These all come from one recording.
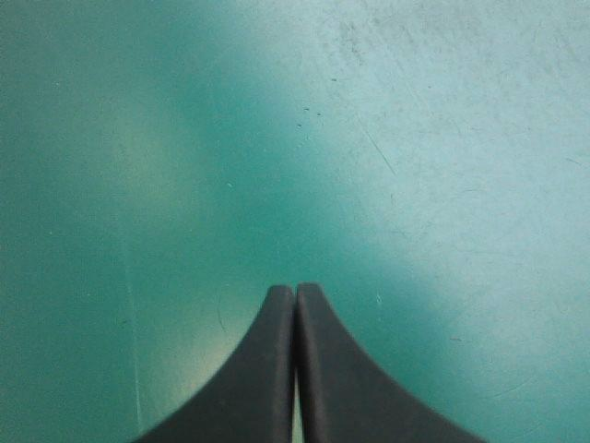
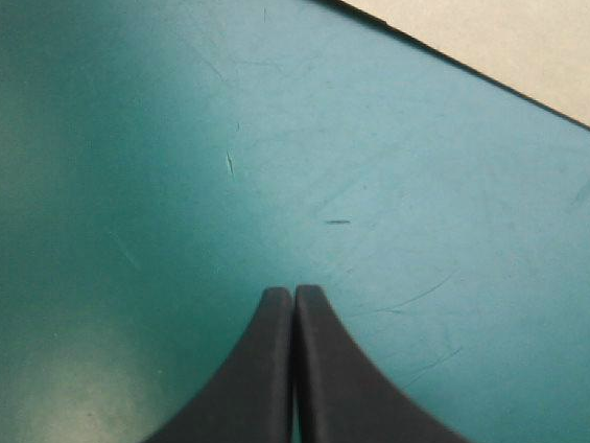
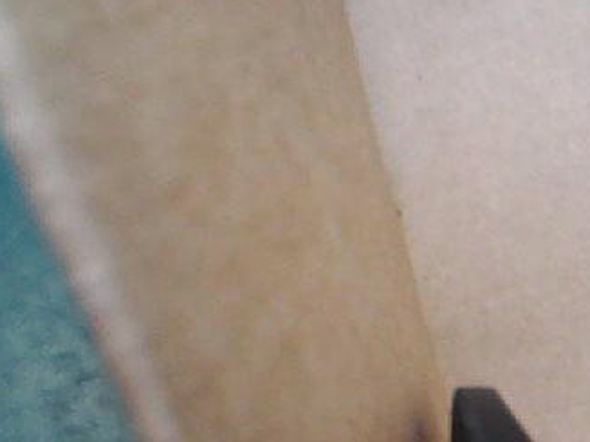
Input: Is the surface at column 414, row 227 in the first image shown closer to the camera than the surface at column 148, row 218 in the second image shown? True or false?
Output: false
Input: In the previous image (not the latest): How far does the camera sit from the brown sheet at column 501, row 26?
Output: 8.6 inches
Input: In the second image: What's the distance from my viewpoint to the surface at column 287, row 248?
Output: 8.1 inches
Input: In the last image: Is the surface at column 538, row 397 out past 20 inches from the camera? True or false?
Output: false
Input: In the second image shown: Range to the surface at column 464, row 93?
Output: 8.5 inches
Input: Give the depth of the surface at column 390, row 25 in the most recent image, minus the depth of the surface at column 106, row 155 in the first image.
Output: -8.5 inches
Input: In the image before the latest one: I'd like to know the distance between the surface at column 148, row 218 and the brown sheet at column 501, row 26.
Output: 6.6 inches
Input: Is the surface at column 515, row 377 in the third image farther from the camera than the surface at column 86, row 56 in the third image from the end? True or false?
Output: false
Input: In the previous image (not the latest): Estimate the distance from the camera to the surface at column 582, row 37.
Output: 8.6 inches
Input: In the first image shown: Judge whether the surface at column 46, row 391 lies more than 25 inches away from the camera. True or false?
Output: false
